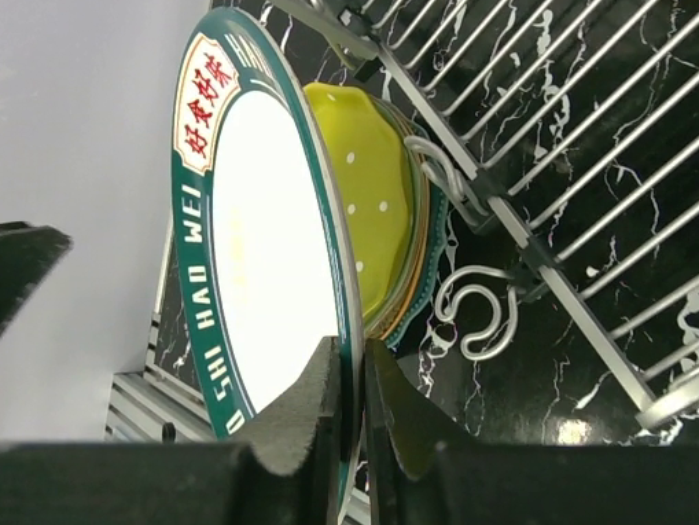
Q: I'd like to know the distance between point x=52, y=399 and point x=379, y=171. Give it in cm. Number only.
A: 53.9
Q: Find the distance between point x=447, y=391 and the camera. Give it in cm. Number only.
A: 36.5
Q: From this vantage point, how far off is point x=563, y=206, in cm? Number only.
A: 32.3
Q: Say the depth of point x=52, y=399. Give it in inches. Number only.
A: 25.9
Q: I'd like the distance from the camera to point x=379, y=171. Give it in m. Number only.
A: 0.355
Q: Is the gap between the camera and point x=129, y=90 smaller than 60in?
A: yes
